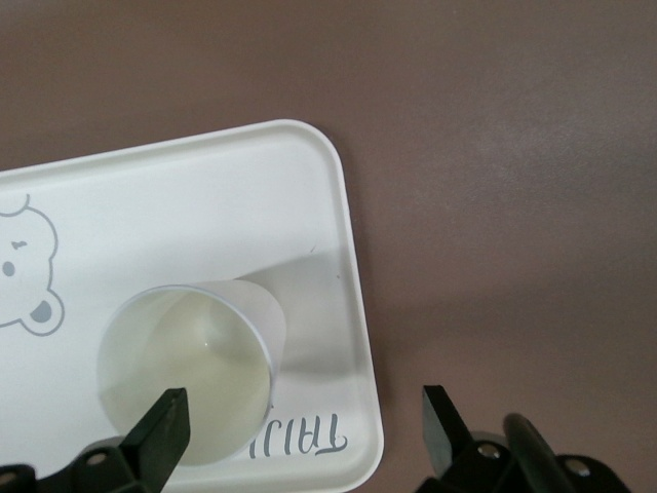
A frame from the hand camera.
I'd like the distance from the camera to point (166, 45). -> 23.7 cm
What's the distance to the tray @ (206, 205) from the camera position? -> 24.0 cm
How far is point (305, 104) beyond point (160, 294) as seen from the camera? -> 4.6 cm
